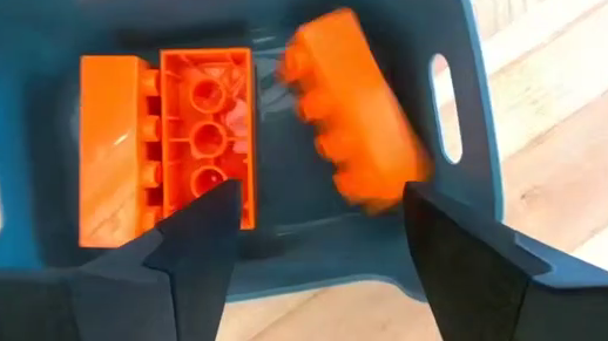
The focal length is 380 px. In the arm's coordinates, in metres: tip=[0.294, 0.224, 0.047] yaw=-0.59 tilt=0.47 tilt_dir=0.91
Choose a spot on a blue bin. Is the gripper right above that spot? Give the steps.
Blue bin: pixel (461, 26)
Going straight down, the gripper lands at: (308, 192)
Error right in the picture ≈ 0.041 m
Error up in the picture ≈ 0.050 m
Picture right, in the arm's axes = (cos(yaw), sin(yaw)) = (cos(-0.59), sin(-0.59)) = (0.831, -0.556)
Picture up, in the arm's axes = (-sin(yaw), cos(yaw)) = (0.556, 0.831)
Move = error right * picture right + error up * picture up = 0.041 * (0.831, -0.556) + 0.050 * (0.556, 0.831) = (0.062, 0.019) m
Goal = tip + move = (0.294, 0.224) + (0.062, 0.019) = (0.356, 0.243) m
Distance to move = sqrt(0.062^2 + 0.019^2) = 0.065 m
Lined up (within 0.02 m)? 0.065 >= 0.02, so no
